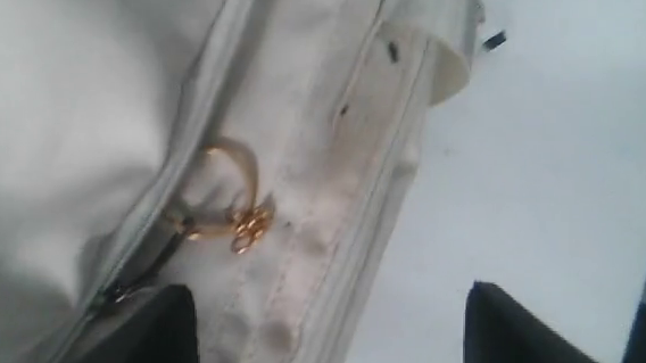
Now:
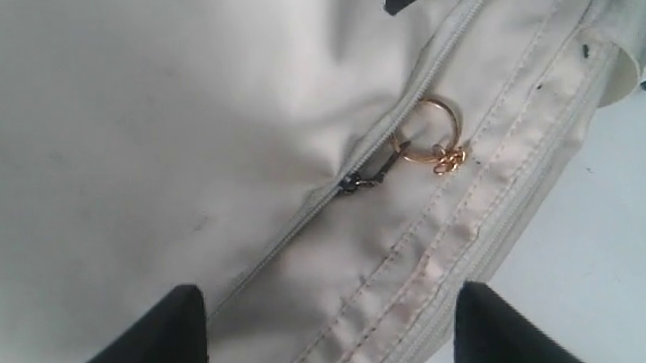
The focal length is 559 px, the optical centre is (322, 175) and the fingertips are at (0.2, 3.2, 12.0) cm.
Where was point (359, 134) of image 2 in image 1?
[104, 233]
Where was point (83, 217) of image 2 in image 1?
out of view
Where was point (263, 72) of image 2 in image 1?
out of view
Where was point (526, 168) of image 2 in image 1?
[347, 230]
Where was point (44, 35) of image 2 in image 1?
out of view
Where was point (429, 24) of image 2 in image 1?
[188, 41]
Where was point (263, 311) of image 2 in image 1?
out of view
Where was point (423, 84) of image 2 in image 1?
[195, 138]
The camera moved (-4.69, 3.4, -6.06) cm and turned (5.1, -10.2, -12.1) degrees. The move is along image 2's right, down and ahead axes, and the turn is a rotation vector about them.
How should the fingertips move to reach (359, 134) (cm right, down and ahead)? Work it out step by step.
Same point in image 1: (104, 233)
Lens distortion: small
Corrected for the turn = (104, 233) rotated by (-5.1, 10.2, 12.1) degrees = (198, 244)
Disparity in x = 198 − 359 = -161 px
Pixels from centre = 198 − 322 = -124 px
Depth = (focal length × move right − pixels from centre × move ahead) ÷ disparity = (559 × (-4.69) − (-124) × (-6.06)) ÷ (-161) = (-2621.71 − 751.44) ÷ (-161) = -3373.15 ÷ (-161) = 21.0 cm
Right of the camera = (x − centre x) × depth ÷ focal length = (359 − 322) × 21.0 ÷ 559 = 1.4 cm
Down from the camera = (y − centre y) × depth ÷ focal length = (134 − 175) × 21.0 ÷ 559 = -1.5 cm
From the fingertips = (right, down, depth) − fingertips = (1.4, -1.5, 21.0) − (0.2, 3.2, 12.0) = (1.2, -4.7, 9.0) cm
Between the fingers? no
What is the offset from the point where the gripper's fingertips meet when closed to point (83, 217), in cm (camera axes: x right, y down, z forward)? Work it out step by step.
Same point in image 1: out of view, so can't triangulate
Depth by eye ≈ 18.6 cm
Right of the camera = (x − centre x) × depth ÷ focal length = (83 − 322) × 18.6 ÷ 559 = -8.0 cm
Down from the camera = (y − centre y) × depth ÷ focal length = (217 − 175) × 18.6 ÷ 559 = 1.4 cm
From the fingertips = (right, down, depth) − fingertips = (-8.0, 1.4, 18.6) − (0.2, 3.2, 12.0) = (-8.2, -1.8, 6.6) cm
Between the fingers? no
